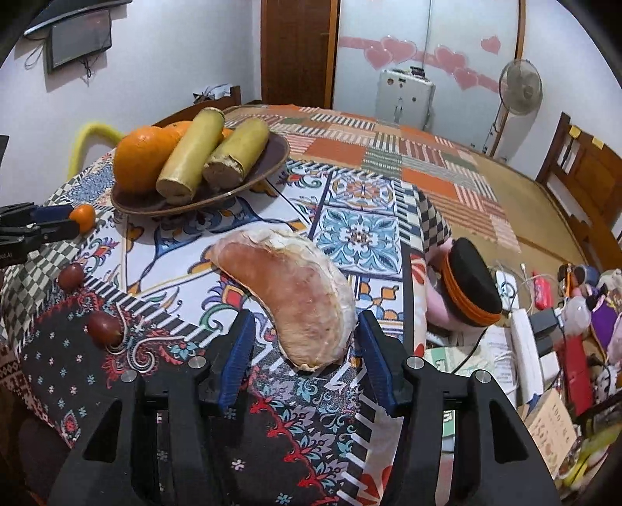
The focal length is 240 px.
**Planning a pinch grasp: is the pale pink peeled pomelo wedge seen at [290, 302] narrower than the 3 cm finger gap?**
no

